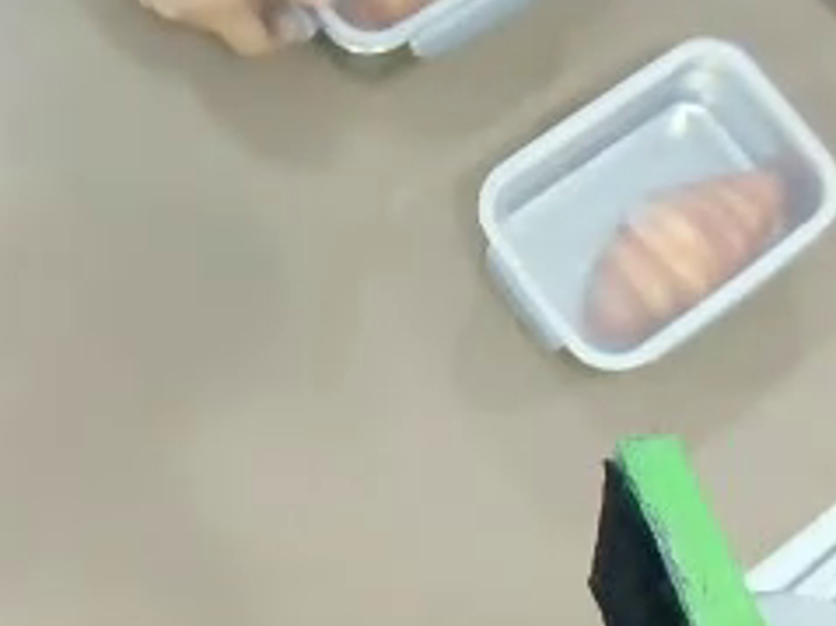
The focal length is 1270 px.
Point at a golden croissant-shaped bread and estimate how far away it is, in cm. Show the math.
Pixel: (708, 232)
Endpoints: (649, 204), (711, 293)
Apparent size = sqrt((711 - 649)^2 + (293 - 204)^2) = 108 px
Physical size ≈ 6.1 cm
Distance = focal length * physical size / apparent size = 1270 * 6.1 / 108 = 71.7 cm
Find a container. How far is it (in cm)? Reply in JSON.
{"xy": [697, 113], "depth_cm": 74.1}
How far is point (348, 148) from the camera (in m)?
0.758
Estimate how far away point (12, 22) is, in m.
0.810
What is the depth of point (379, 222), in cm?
74.0
